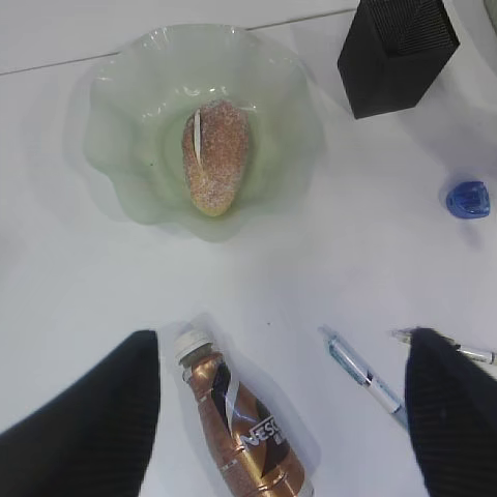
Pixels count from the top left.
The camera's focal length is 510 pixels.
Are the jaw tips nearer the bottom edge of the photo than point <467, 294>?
Yep.
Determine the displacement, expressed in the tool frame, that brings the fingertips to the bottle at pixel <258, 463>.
Move the gripper 1.5 cm to the left, 22.9 cm down and 19.6 cm forward.
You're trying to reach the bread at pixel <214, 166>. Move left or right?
That's left.
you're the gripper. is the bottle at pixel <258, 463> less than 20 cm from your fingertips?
Nope
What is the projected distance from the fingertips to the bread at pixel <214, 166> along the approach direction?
Roughly 34.2 cm ahead of the tips.
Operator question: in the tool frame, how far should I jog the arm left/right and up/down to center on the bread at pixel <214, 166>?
The alignment correction needed for the bread at pixel <214, 166> in the end effector's frame is 5.7 cm to the left and 3.6 cm down.
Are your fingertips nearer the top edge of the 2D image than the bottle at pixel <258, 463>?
Yep.
